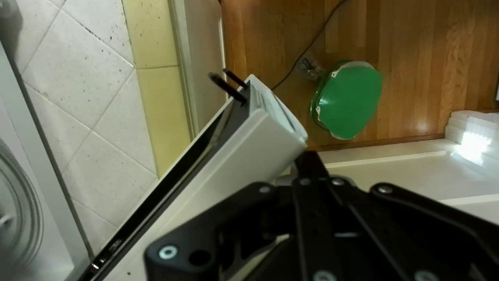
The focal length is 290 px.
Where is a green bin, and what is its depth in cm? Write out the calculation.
Location: (349, 101)
Edge pixels: (330, 133), (363, 62)
Apparent size = √((363 − 330)² + (133 − 62)²) = 78 px
True size ≈ 28.5 cm
Depth = focal length × true size / apparent size = 290 × 28.5 / 78 = 106.0 cm
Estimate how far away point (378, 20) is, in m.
1.214
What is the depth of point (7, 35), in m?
0.362
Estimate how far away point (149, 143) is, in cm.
40.3
